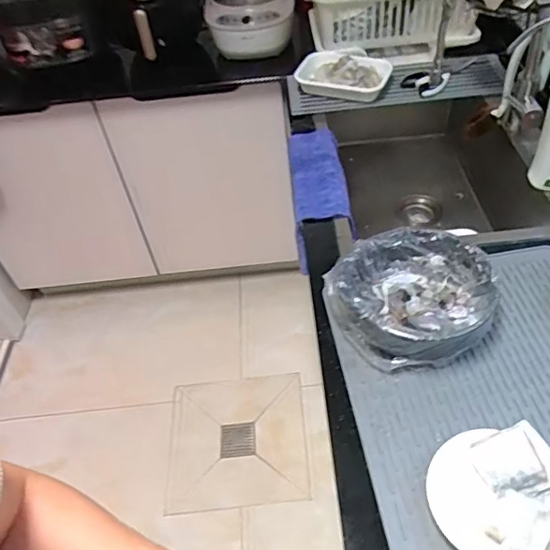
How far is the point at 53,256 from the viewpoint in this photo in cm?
174.8

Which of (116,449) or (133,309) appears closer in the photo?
(116,449)

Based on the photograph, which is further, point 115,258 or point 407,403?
point 115,258

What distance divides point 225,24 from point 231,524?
1265 mm

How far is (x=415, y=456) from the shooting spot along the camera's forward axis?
0.635m

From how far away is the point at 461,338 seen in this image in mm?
663

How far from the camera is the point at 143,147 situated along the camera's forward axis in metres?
1.520

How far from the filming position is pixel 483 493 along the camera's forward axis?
573 mm

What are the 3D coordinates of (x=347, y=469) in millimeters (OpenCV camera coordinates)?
(89, 239, 640)

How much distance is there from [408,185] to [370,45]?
13.72 inches

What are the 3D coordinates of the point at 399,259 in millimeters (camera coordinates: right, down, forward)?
(191, -24, 800)

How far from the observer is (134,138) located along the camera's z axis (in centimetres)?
148.4

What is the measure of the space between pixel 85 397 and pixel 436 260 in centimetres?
123.4

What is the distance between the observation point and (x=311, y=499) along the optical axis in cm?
133.9

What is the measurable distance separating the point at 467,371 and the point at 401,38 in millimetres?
908

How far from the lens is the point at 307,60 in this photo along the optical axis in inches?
48.70

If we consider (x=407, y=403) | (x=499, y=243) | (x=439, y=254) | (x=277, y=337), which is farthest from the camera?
(x=277, y=337)

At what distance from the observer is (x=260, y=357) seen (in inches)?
65.09

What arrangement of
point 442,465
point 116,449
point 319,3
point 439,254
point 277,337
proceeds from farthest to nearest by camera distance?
point 277,337 → point 116,449 → point 319,3 → point 439,254 → point 442,465

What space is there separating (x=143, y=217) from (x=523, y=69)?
1.176 metres

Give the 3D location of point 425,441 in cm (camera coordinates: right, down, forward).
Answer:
(18.9, 20.9, 64.8)

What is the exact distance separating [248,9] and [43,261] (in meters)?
1.010
